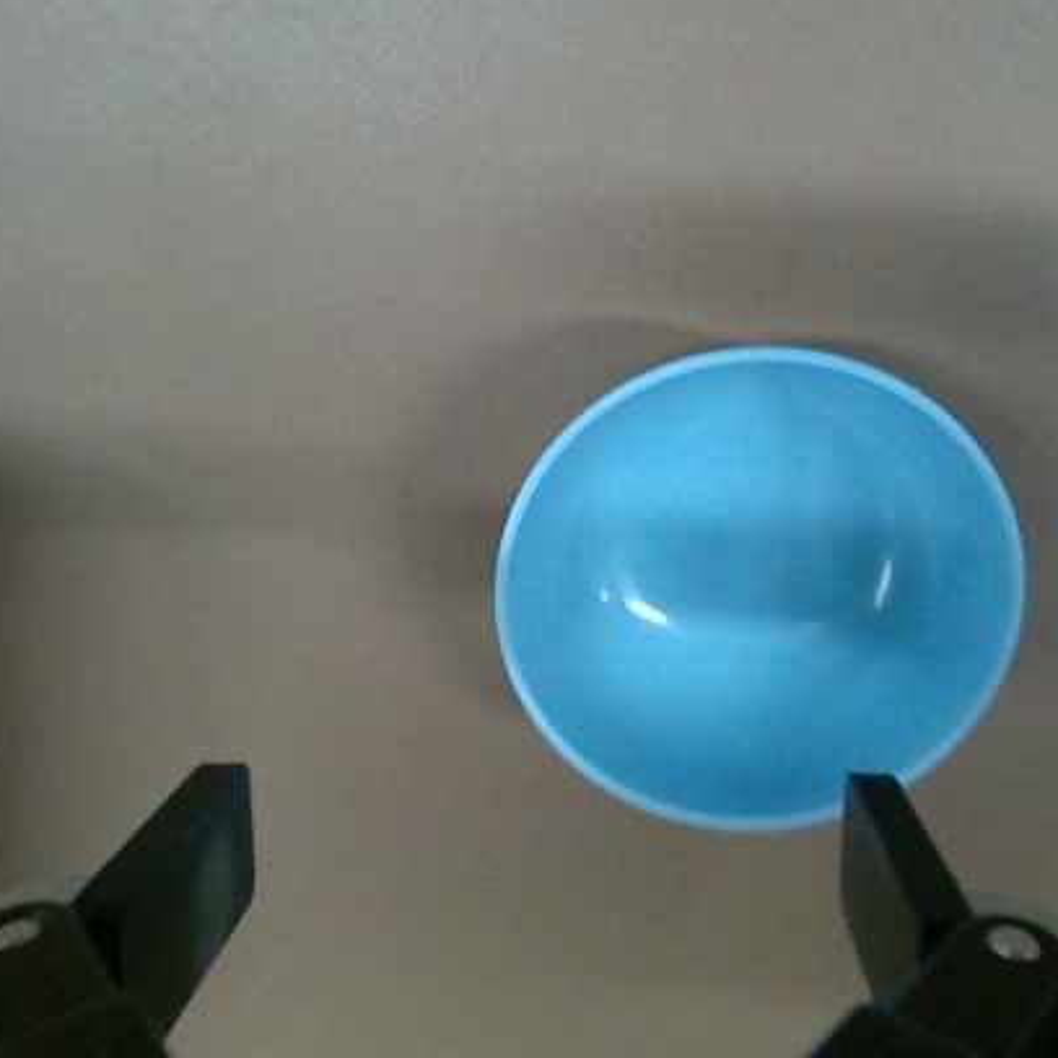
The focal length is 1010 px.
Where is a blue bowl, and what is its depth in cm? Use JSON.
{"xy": [763, 571], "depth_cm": 30.6}
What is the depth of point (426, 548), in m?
0.31
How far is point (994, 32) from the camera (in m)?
0.26
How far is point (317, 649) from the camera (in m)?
0.32
